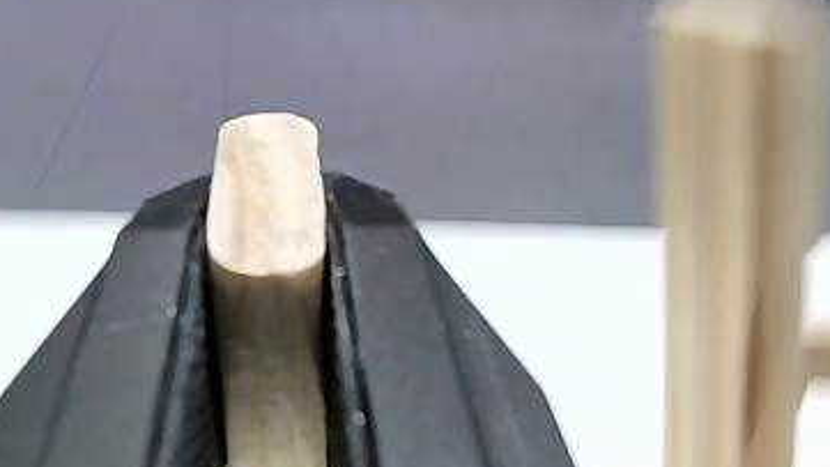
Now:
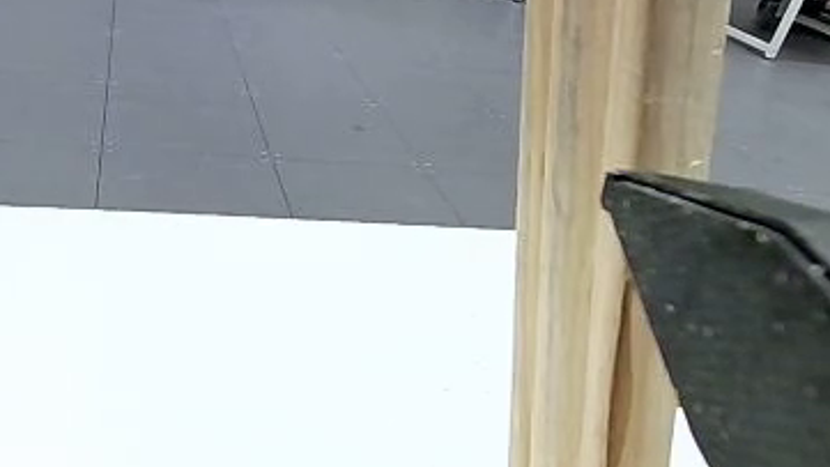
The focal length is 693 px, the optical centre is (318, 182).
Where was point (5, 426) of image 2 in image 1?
hidden
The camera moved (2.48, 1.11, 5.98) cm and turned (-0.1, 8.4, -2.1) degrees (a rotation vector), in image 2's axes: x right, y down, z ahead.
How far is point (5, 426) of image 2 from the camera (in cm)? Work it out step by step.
Match in image 1: hidden, so can't triangulate
Estimated depth ≈ 27.8 cm
